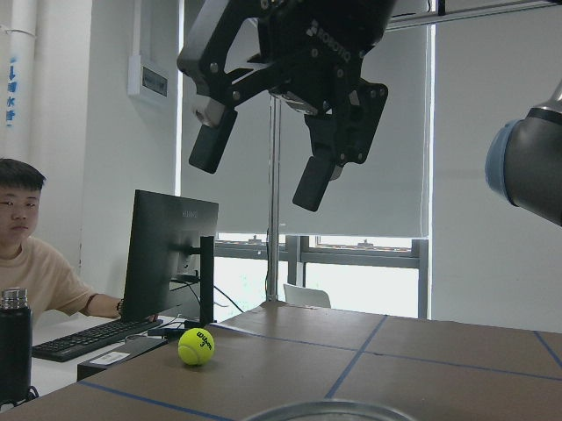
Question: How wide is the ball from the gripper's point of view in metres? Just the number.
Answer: 0.066

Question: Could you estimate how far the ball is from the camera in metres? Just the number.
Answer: 0.763

